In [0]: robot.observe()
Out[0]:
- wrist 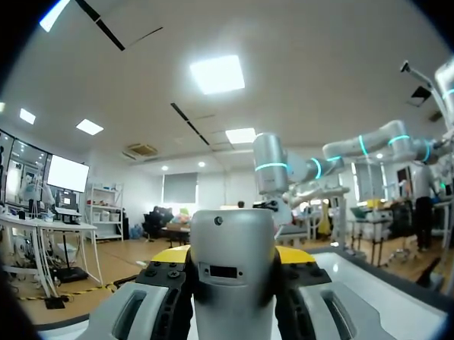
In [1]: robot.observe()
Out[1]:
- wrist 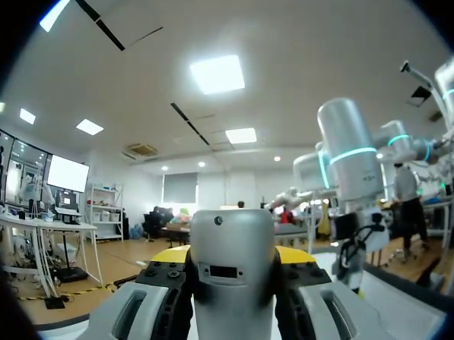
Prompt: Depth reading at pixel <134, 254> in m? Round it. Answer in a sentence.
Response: The depth is 2.6 m.

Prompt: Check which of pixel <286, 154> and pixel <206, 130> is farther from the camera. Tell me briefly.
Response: Looks like pixel <286, 154>.

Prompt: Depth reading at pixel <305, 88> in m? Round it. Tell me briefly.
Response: 2.0 m.

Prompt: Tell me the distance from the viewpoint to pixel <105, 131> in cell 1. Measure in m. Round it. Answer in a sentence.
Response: Its depth is about 2.8 m.

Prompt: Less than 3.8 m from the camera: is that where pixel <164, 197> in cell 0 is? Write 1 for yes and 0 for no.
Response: 0

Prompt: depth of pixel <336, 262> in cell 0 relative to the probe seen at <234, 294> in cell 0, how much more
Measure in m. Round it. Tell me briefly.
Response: About 0.4 m further away.

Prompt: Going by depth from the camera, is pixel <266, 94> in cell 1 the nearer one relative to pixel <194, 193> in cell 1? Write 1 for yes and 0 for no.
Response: 1

